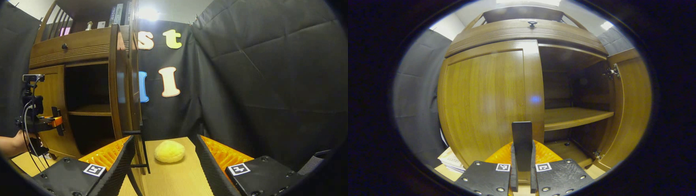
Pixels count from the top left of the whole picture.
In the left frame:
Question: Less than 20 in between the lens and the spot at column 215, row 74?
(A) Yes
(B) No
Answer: (B)

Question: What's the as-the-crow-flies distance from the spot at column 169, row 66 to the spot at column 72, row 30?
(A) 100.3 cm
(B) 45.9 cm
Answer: (A)

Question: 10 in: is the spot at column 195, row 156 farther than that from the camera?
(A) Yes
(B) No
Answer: (A)

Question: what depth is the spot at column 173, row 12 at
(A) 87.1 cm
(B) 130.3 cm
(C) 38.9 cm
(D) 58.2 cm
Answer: (B)

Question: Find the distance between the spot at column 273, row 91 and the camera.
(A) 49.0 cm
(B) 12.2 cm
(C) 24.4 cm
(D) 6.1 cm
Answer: (A)

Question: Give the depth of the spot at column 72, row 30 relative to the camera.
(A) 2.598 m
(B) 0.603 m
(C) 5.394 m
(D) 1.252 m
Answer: (B)

